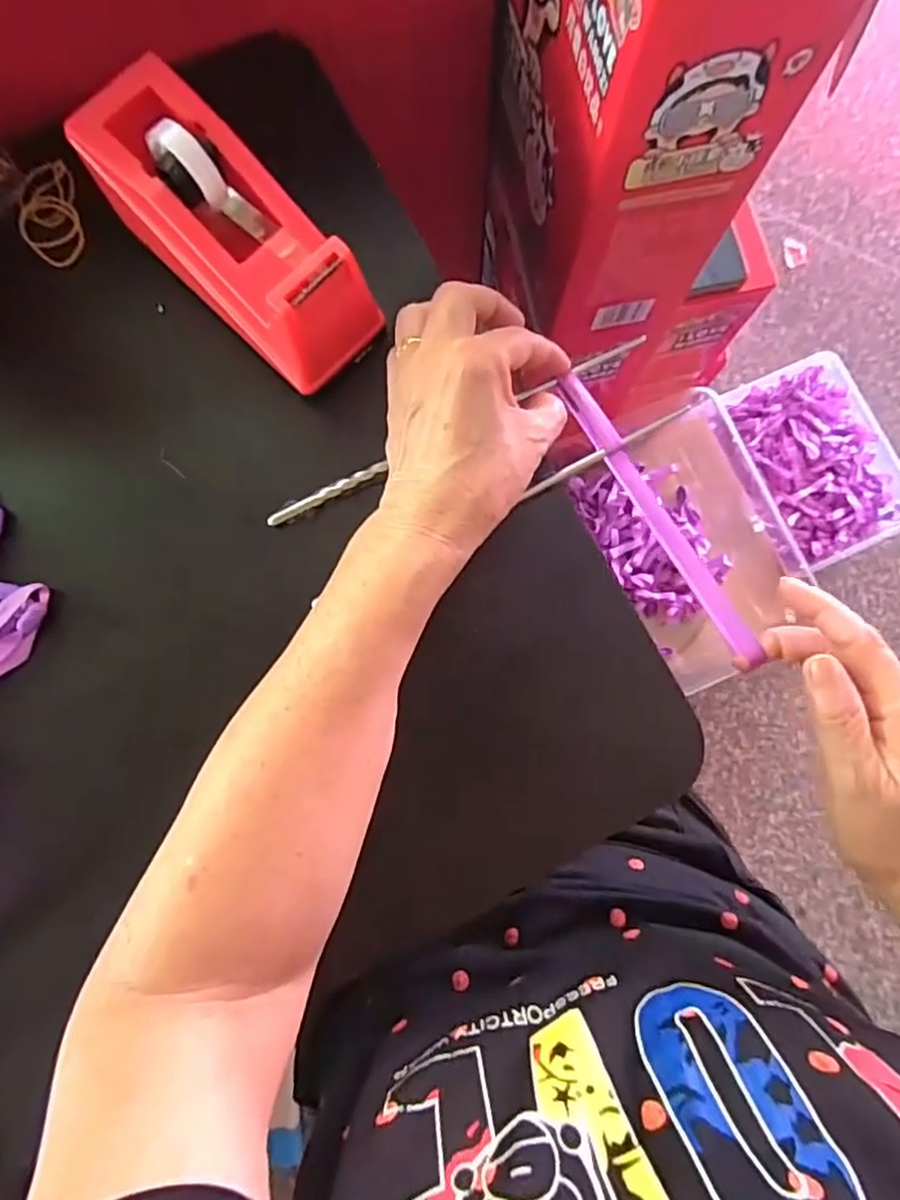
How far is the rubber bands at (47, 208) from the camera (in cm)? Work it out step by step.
Edge pixels: (40, 165), (61, 270)
True span ≈ 6.1 cm
Span in the image = √((61 - 40)² + (270 - 165)²) = 107 px
Focal length ≈ 640 px
Distance = focal length · true span / span in the image = 640 · 6.1 / 107 = 36.5 cm
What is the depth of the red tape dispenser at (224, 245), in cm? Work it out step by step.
Edge pixels: (95, 94), (358, 357)
True span ≈ 18.2 cm
Span in the image = √((358 - 95)² + (357 - 94)²) = 372 px
Distance = focal length · true span / span in the image = 640 · 18.2 / 372 = 31.3 cm
